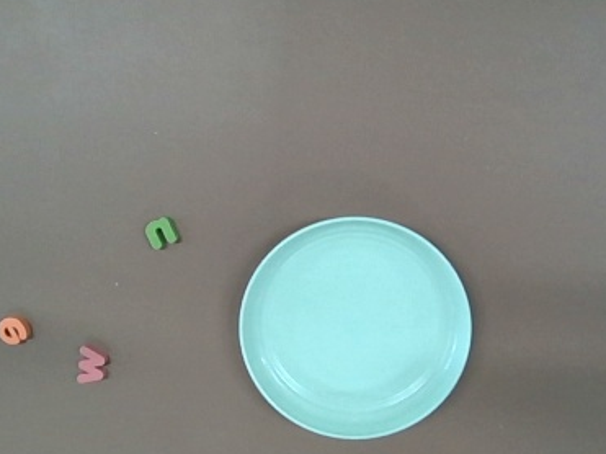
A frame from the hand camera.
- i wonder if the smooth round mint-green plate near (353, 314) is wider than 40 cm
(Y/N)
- N
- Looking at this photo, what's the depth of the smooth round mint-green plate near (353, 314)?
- 55.8 cm
